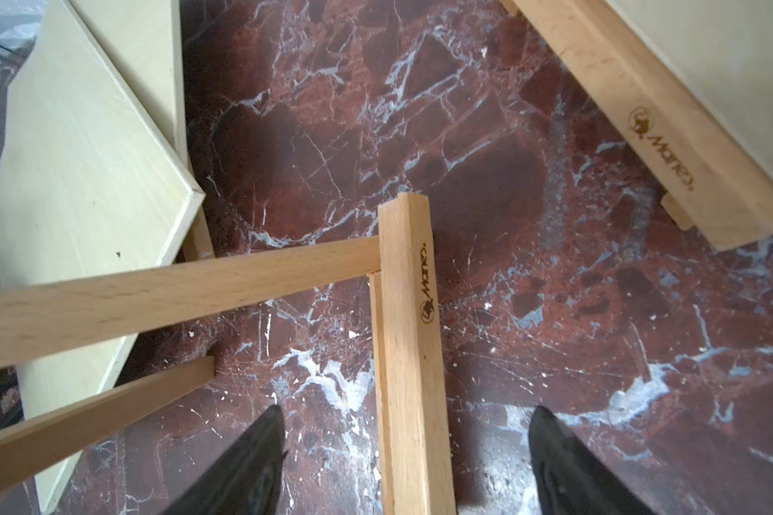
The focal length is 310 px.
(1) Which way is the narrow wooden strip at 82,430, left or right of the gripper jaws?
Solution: left
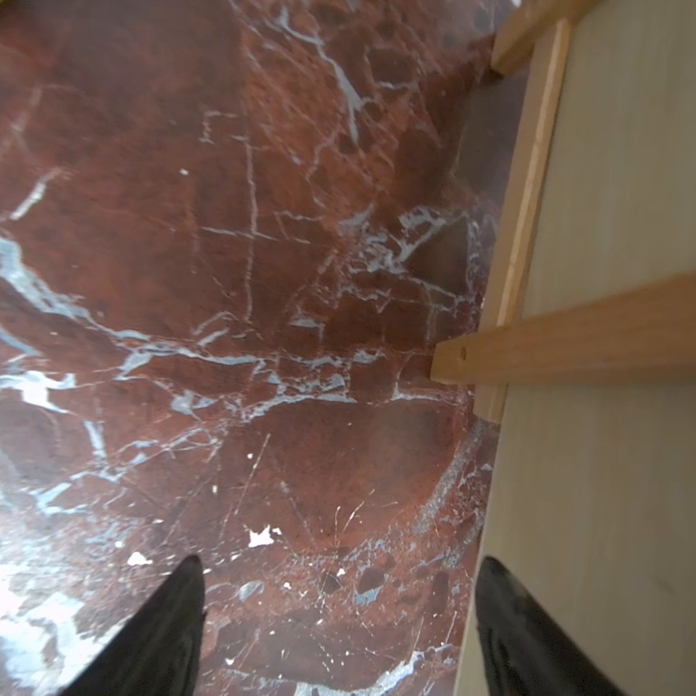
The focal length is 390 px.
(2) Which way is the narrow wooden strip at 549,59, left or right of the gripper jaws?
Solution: right
